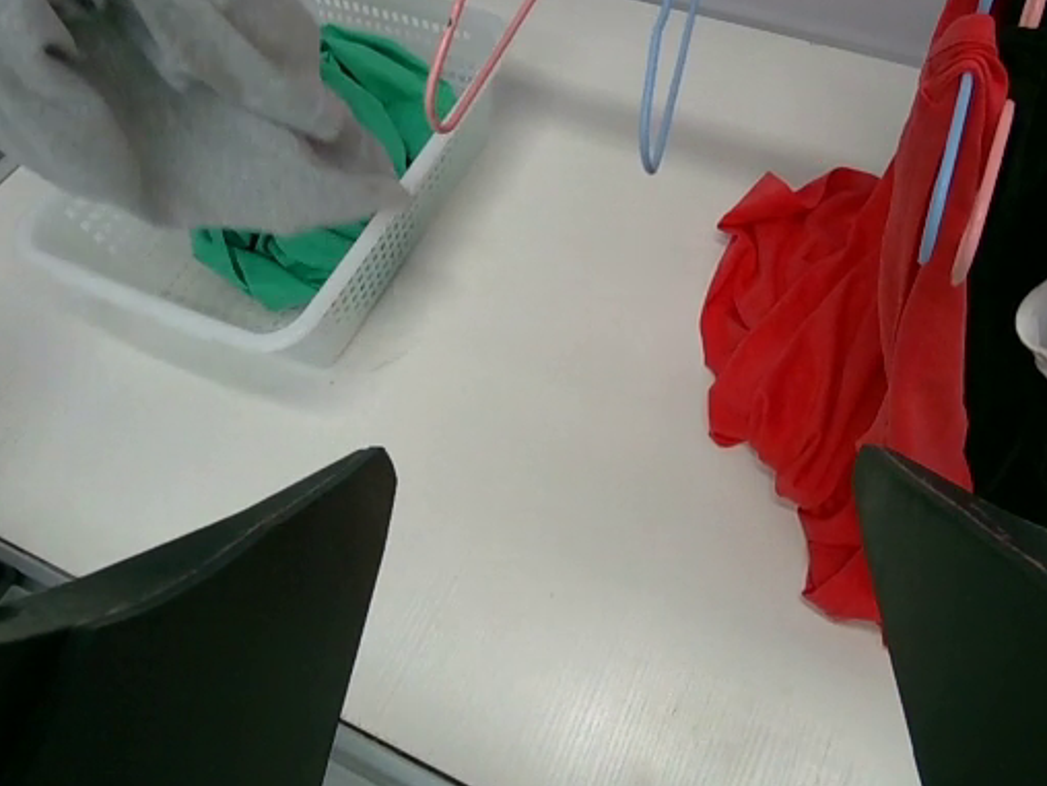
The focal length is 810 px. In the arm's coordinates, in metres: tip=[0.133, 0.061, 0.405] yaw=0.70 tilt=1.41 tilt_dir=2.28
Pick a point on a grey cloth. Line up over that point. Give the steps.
Grey cloth: at (141, 56)
Spot straight below the gripper: (658, 725)
Offset right in the image ≈ -0.262 m
Offset up in the image ≈ 0.294 m
Image right, in the arm's axes = (cos(yaw), sin(yaw)) = (cos(0.70), sin(0.70)) = (0.765, 0.644)
Image up, in the arm's axes = (-sin(yaw), cos(yaw)) = (-0.644, 0.765)
Move = offset right × image right + offset up × image up = -0.262 × (0.765, 0.644) + 0.294 × (-0.644, 0.765) = (-0.390, 0.056) m
Goal = tip + move = (0.133, 0.061) + (-0.390, 0.056) = (-0.257, 0.117) m
Length of the move = √((-0.390)² + 0.056²) = 0.394 m
Lined up already (within 0.02 m)? 0.394 ≥ 0.02, so no
